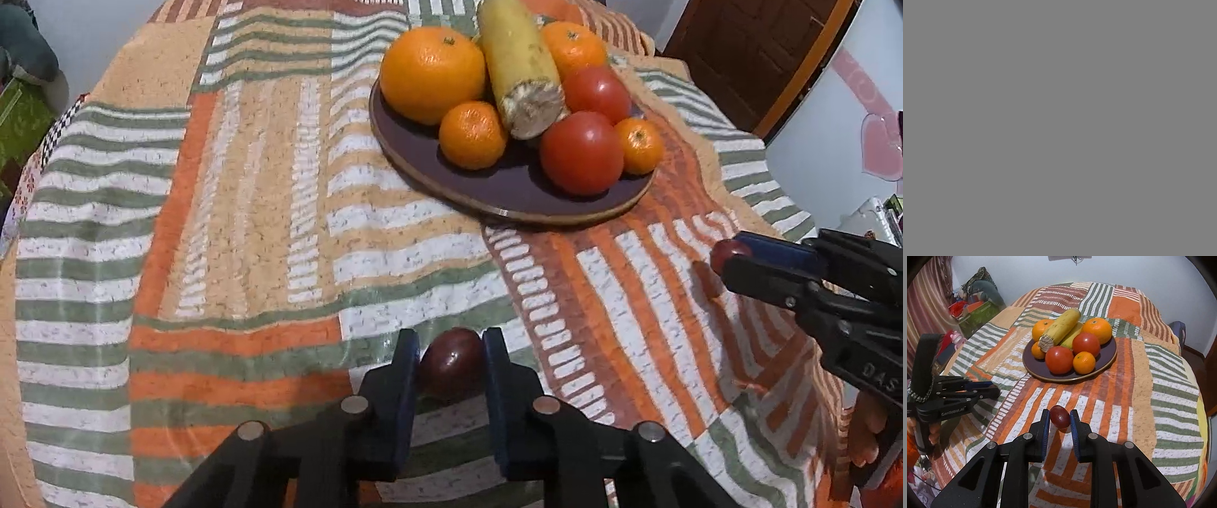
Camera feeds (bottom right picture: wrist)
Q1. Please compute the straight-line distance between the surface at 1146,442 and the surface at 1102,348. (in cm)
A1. A string stretched from the surface at 1146,442 to the surface at 1102,348 would measure 18.2 cm.

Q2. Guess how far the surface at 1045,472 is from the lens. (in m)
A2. Seen from the camera, the surface at 1045,472 lies at a depth of 0.107 m.

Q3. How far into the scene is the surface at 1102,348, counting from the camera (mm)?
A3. In this image, the depth of the surface at 1102,348 is roughly 218 mm.

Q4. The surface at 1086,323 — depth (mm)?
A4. The surface at 1086,323 appears at a camera distance of 212 mm.

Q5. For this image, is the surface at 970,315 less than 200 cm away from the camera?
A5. Yes.

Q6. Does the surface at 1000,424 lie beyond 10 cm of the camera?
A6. Yes.

